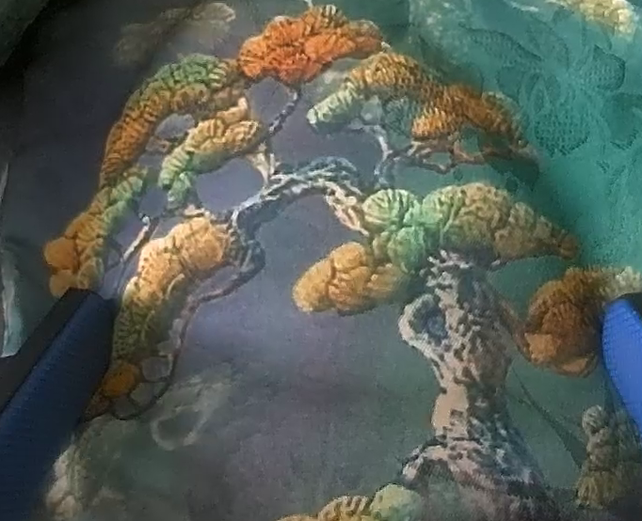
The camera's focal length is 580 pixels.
| camera range to the spot at column 545, row 462 (centimetres) | 7.6 |
| dist the spot at column 320, row 466 to the spot at column 299, row 346 (centimetres) | 1.8 |
| the spot at column 614, row 41 range from camera (centimetres) | 11.0 |
